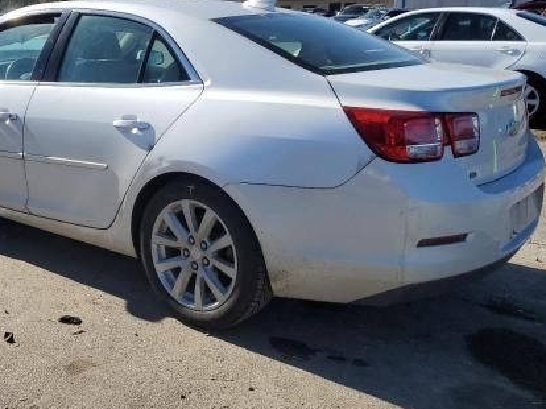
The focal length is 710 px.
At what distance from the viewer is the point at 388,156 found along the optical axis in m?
2.95

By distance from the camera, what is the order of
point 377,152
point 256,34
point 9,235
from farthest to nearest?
point 9,235 > point 256,34 > point 377,152

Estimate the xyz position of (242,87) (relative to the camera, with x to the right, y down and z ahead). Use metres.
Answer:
(-0.15, -0.55, 3.31)

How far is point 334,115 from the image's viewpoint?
9.98 feet

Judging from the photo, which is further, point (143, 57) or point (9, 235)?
point (9, 235)

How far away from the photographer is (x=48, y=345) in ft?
11.1

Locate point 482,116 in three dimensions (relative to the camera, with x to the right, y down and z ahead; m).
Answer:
(0.92, -0.39, 3.21)

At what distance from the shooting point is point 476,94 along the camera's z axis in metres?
3.20

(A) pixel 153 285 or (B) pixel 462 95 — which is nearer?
(B) pixel 462 95

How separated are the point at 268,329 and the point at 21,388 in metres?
1.24

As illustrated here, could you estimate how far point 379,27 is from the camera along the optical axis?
10.1 meters

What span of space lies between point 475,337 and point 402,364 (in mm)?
506

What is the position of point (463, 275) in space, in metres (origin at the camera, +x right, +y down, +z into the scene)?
(0.82, 0.30, 3.15)

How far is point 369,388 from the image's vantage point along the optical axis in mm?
3130

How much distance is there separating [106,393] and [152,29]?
1.89m

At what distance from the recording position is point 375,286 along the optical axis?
10.2ft

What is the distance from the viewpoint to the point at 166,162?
339 cm

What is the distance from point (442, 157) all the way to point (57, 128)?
2090 millimetres

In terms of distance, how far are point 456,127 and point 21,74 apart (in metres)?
2.62

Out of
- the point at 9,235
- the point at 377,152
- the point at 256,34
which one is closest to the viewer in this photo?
the point at 377,152

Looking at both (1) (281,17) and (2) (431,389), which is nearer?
(2) (431,389)

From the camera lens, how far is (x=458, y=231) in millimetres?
3034

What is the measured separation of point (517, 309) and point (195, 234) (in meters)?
1.81
